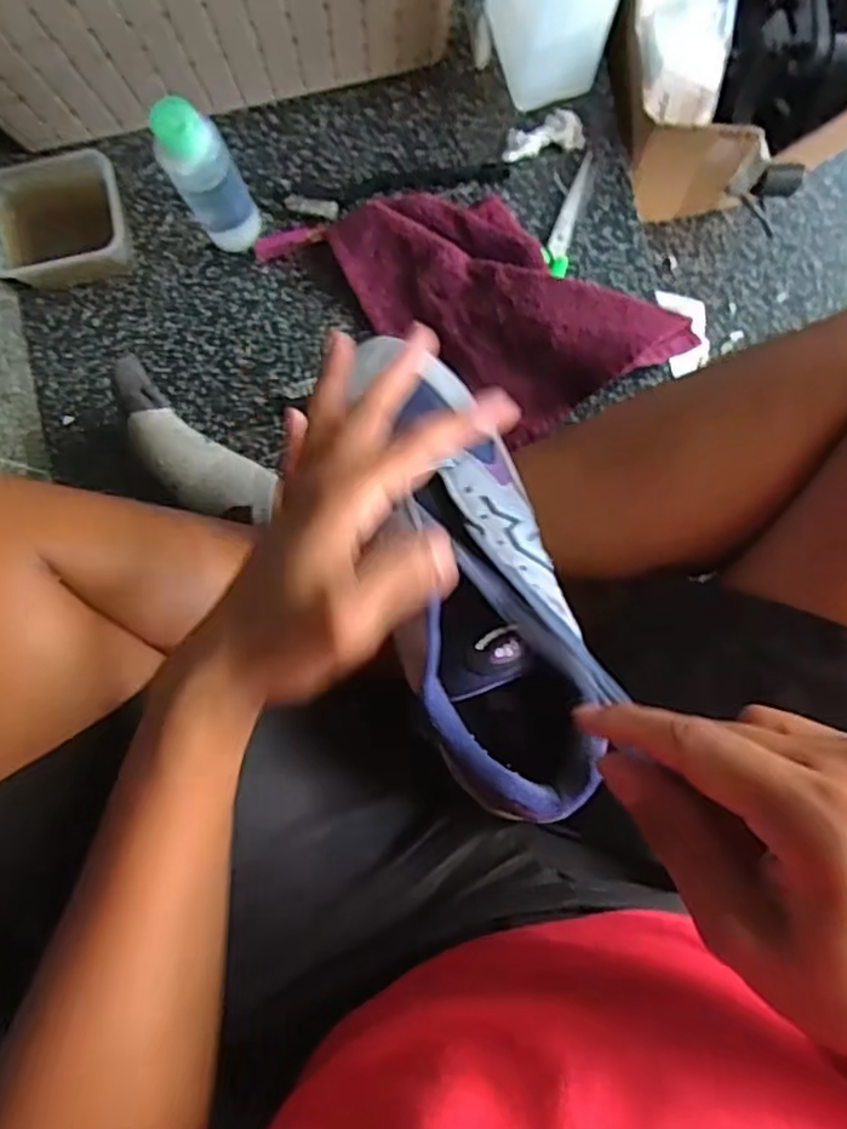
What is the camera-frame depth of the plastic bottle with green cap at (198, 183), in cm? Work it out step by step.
Edge pixels: (158, 100), (252, 247)
Physical size parallel to the image plane: about 12.5 cm
Size in the image = sqrt((252 - 158)^2 + (247 - 100)^2) = 174 px
Focal length: about 740 px
Depth = focal length * physical size / size in the image = 740 * 12.5 / 174 = 53.2 cm
